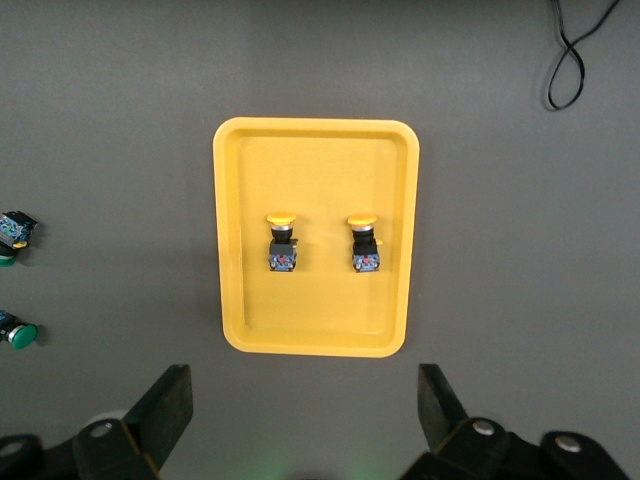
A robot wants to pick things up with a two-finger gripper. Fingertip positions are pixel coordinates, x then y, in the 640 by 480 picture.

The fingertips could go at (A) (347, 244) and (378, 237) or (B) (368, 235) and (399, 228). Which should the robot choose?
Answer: A

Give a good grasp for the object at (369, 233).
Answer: [[345, 243], [383, 239]]

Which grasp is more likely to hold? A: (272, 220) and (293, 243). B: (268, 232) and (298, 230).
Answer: B

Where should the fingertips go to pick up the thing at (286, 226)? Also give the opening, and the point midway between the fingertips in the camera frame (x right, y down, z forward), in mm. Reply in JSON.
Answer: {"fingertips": [[265, 240], [305, 240]], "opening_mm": 56, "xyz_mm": [-53, -2, 551]}

